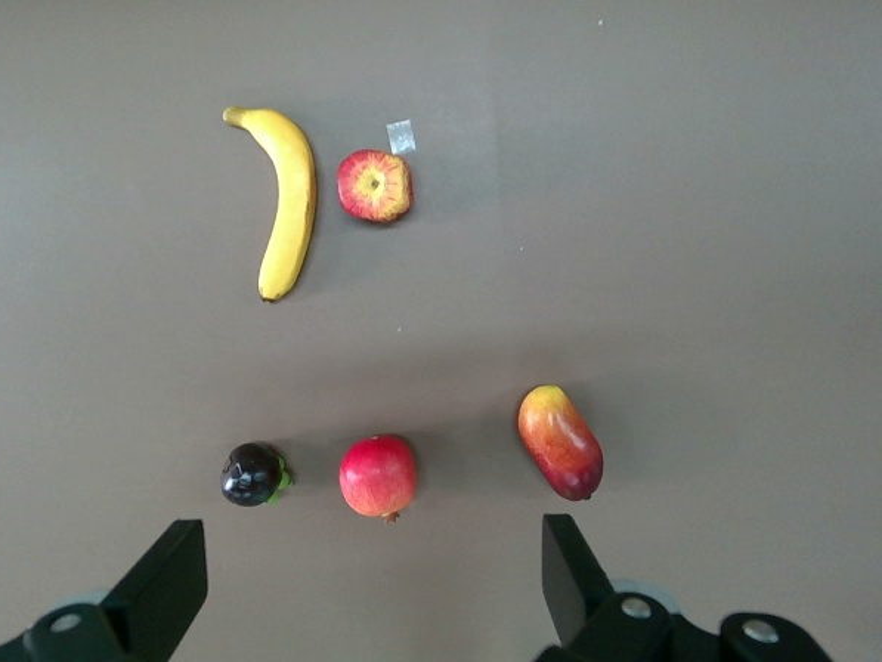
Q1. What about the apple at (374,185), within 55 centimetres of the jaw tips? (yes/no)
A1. Yes.

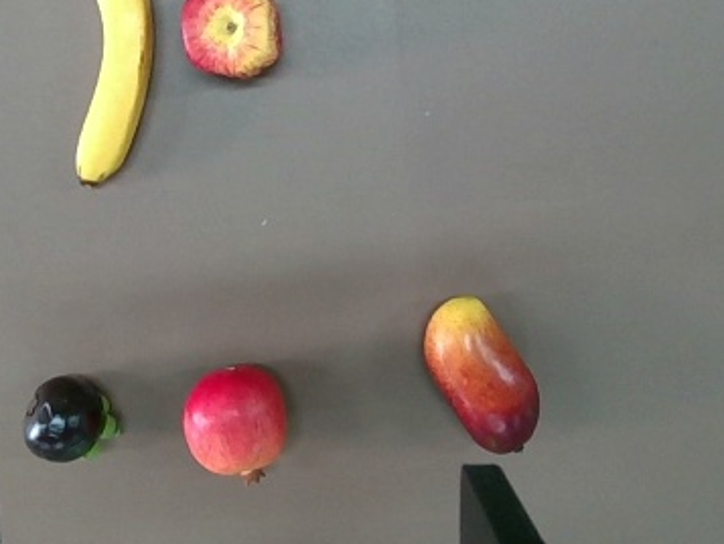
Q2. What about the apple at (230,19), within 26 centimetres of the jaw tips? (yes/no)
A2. No.

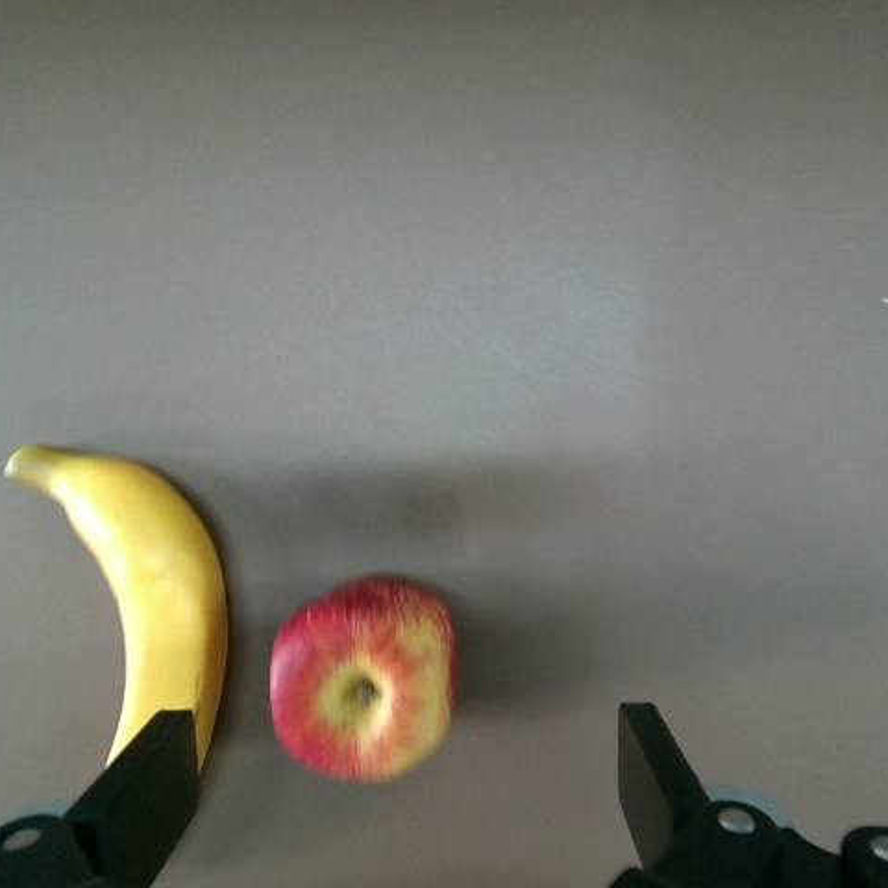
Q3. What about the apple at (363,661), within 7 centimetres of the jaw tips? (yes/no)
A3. No.

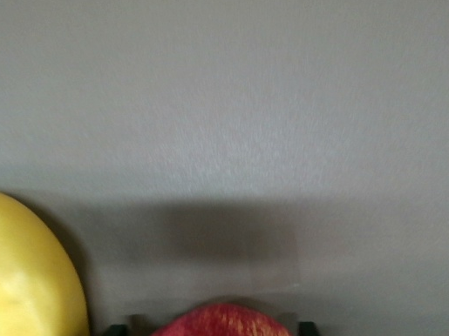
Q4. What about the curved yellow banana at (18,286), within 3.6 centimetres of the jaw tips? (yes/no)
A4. No.

